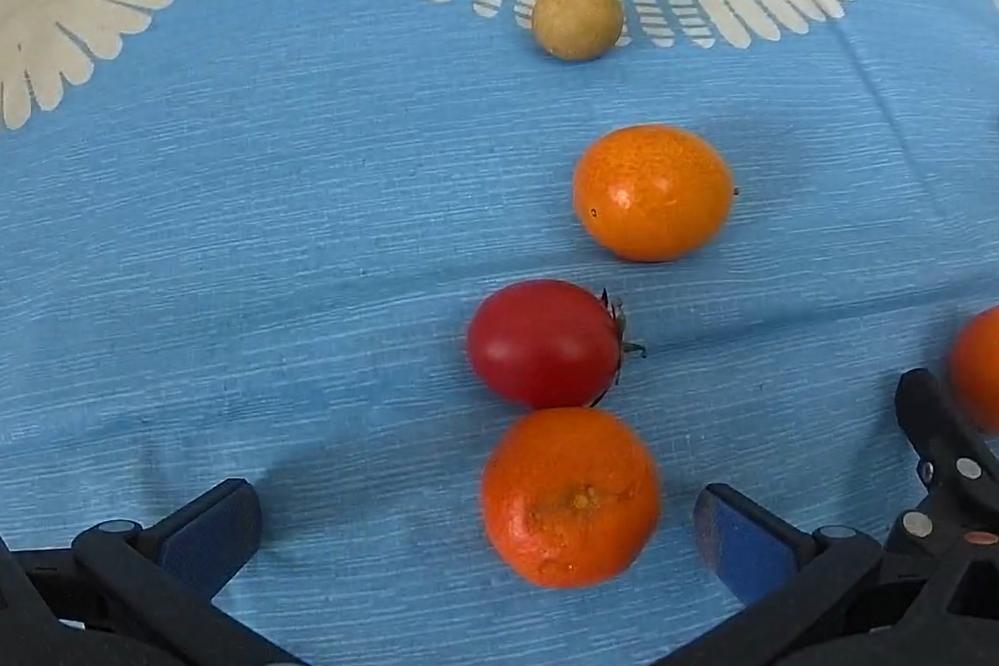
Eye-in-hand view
<question>Treated as a south-up map, would the orange at pixel column 570, row 497 lie to the north of the small tan fruit at pixel column 577, row 20?</question>
<answer>yes</answer>
<question>If you swept your eyes up from the bottom edge of the picture, which of the tomato at pixel column 543, row 341 or the orange at pixel column 570, row 497 would you come to first?</question>
<answer>the orange</answer>
<question>If the camera had to dodge the blue cloth at pixel column 146, row 286, which way should it dodge, left or right?</question>
<answer>right</answer>
